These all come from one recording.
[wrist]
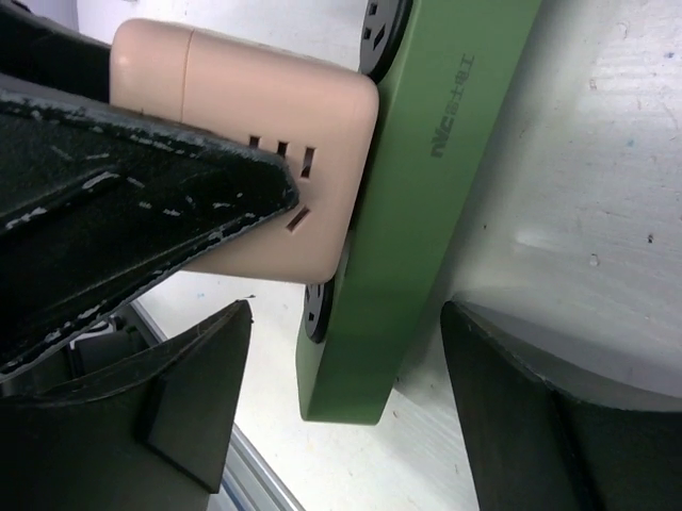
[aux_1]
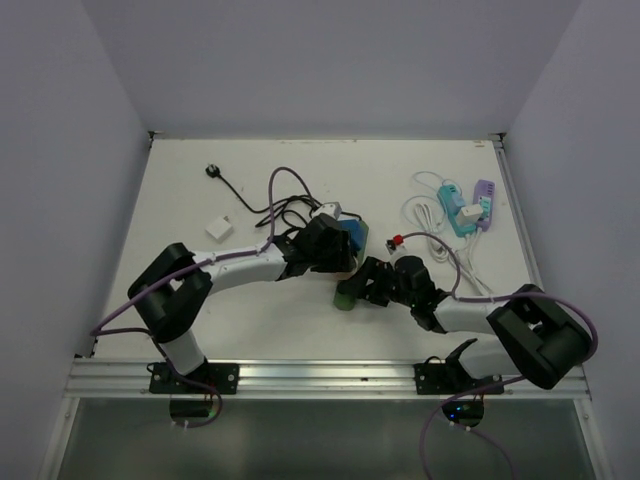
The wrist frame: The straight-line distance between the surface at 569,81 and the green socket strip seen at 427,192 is 5 centimetres.
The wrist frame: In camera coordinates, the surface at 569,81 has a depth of 11 centimetres.
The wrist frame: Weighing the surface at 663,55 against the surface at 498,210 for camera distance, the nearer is the surface at 663,55.
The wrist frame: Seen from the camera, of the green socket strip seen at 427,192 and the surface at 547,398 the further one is the green socket strip seen at 427,192.
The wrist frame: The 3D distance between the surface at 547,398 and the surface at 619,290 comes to 6 centimetres.
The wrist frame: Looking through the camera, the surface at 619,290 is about 11 centimetres away.
